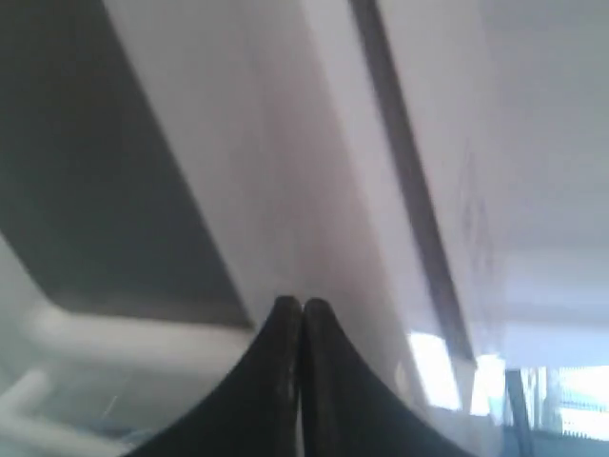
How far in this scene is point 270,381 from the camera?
7.8cm

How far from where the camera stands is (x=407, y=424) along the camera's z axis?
6.8 cm

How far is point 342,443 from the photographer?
0.202 ft

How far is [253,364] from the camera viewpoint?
3.31 inches

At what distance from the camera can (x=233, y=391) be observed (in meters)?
0.07

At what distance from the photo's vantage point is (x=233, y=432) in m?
0.06

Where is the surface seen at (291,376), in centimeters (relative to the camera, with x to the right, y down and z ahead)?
(-0.2, 2.9, 8.3)

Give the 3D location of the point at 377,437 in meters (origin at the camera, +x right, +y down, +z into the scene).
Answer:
(0.010, 0.031, 0.064)

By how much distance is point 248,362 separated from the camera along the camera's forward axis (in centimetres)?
8.5

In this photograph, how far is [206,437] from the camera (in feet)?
0.20

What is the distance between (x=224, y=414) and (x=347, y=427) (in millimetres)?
18

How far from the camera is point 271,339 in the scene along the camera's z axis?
0.09 meters

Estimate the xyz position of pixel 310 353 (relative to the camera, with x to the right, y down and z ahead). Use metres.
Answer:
(0.001, 0.028, 0.091)
